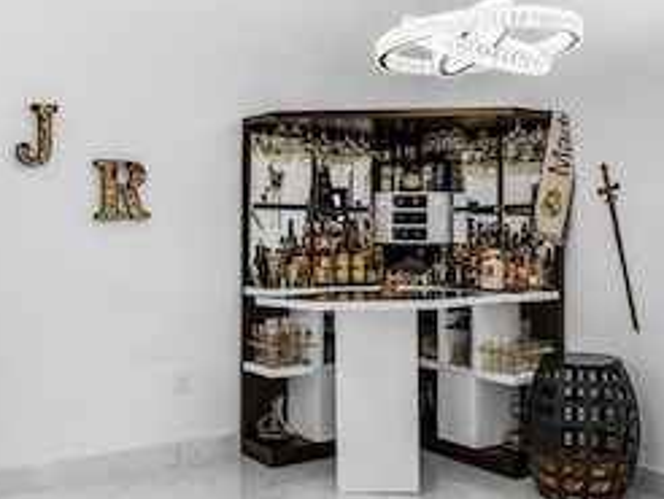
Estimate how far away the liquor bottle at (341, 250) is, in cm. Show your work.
Edges: (342, 223), (342, 285)
True span ≈ 33.4 cm
Span in pixels = 285 − 223 = 62 px
Focal length ≈ 840 px
Distance from the camera = focal length × true span / span in pixels = 840 × 33.4 / 62 = 452.5 cm
